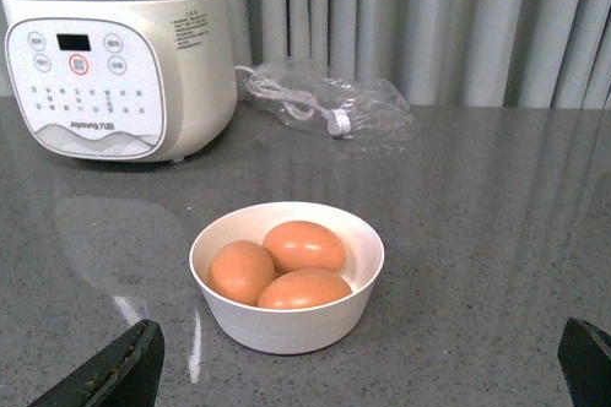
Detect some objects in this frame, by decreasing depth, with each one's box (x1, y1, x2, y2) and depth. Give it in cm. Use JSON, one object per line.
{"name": "clear plastic bag", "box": [236, 59, 417, 141], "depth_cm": 64.2}
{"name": "white power cable", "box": [234, 65, 351, 136], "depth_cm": 63.5}
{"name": "brown egg", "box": [263, 221, 346, 272], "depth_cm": 32.6}
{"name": "brown egg", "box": [207, 240, 275, 306], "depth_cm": 29.5}
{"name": "brown egg", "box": [258, 268, 352, 310], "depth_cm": 27.6}
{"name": "white bowl", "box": [189, 201, 384, 354], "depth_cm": 26.7}

